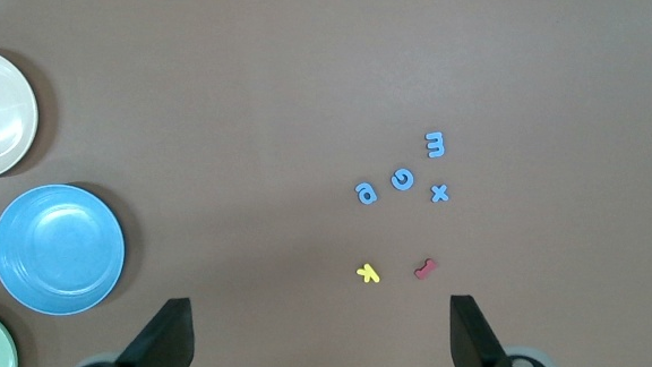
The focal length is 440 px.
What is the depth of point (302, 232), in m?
0.672
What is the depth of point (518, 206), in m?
0.666
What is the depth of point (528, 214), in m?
0.667
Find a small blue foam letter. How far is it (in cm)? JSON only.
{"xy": [434, 138], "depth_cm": 66.2}
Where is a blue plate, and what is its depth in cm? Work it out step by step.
Position in the image: (57, 239)
Opposite edges: (58, 185), (58, 314)
Span in pixels = 314 - 185 = 129 px
Physical span ~ 19.6 cm
Distance from the camera = focal length * physical span / span in pixels = 440 * 19.6 / 129 = 66.9 cm
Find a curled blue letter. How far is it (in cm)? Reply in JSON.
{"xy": [401, 180], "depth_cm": 66.5}
